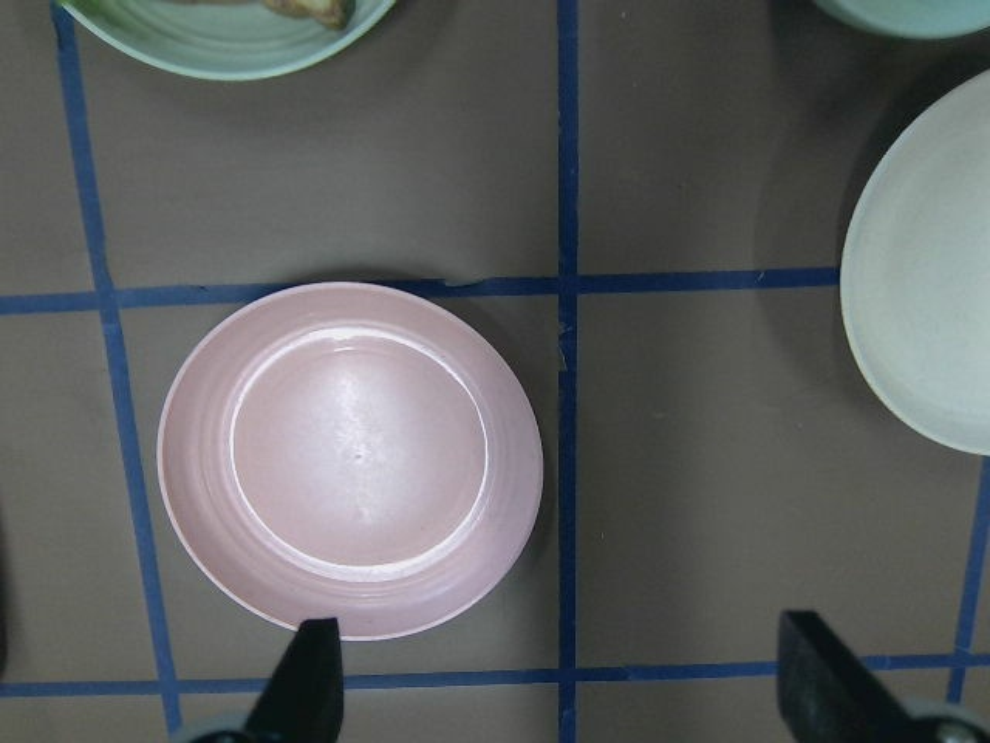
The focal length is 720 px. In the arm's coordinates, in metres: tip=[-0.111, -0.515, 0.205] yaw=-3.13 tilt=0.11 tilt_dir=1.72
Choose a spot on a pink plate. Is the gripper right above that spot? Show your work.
Pink plate: pixel (351, 457)
Where the gripper would land: (517, 382)
Gap right in the picture ≈ -0.093 m
Gap up in the picture ≈ -0.041 m
Picture right, in the arm's axes = (cos(yaw), sin(yaw)) = (cos(-3.13), sin(-3.13)) = (-1.000, -0.012)
Picture up, in the arm's axes = (-sin(yaw), cos(yaw)) = (0.012, -1.000)
Move = gap right × picture right + gap up × picture up = -0.093 × (-1.000, -0.012) + (-0.041) × (0.012, -1.000) = (0.093, 0.042) m
Goal = tip + move = (-0.111, -0.515) + (0.093, 0.042) = (-0.018, -0.473) m
Length of the move = √(0.093² + 0.042²) = 0.102 m
Lined up (within 0.02 m)? 0.102 ≥ 0.02, so no
